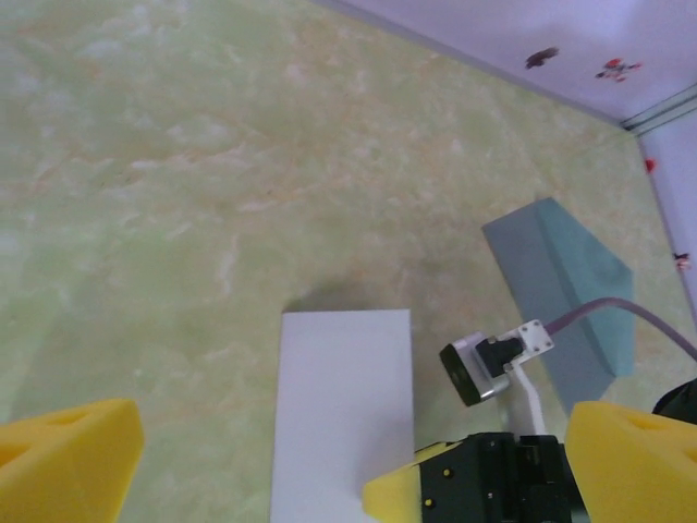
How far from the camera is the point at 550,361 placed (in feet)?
1.408

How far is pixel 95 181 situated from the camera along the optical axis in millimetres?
248

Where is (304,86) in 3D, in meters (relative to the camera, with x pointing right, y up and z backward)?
(-0.037, 0.145, -0.354)

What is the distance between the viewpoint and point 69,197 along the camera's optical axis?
0.238 metres

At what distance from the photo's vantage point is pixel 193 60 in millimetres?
305

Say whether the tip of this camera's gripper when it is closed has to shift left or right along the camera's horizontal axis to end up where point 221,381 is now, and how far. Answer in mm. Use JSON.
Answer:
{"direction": "left", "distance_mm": 77}

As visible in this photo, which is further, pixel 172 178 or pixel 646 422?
pixel 172 178

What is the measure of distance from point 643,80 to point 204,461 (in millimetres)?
763

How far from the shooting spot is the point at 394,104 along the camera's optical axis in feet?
1.340

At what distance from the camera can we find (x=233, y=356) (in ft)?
0.864

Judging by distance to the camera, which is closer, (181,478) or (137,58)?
(181,478)

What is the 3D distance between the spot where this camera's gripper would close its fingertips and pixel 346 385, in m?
0.179

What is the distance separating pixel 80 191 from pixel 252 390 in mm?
154

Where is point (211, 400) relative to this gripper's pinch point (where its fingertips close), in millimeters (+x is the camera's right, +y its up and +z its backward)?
(-81, -52, -154)

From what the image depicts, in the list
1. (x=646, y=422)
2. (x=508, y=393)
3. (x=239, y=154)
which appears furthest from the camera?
(x=239, y=154)

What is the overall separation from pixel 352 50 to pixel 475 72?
18.1cm

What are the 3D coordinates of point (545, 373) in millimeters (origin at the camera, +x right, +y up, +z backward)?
(194, -111, -421)

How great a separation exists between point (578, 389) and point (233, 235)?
38.4 cm

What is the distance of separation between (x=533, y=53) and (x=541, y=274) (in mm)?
296

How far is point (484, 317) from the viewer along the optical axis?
1.296ft

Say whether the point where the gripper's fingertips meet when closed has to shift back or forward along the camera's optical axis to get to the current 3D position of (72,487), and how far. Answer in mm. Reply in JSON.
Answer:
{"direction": "back", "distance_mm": 22}

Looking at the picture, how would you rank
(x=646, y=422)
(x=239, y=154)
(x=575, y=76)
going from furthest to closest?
(x=575, y=76), (x=239, y=154), (x=646, y=422)

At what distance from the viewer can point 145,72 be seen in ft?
0.927

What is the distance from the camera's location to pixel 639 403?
500 mm

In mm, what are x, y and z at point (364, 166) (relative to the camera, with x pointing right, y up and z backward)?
(13, 81, -365)

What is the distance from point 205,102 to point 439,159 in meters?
0.226

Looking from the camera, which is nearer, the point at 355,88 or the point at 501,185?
the point at 355,88
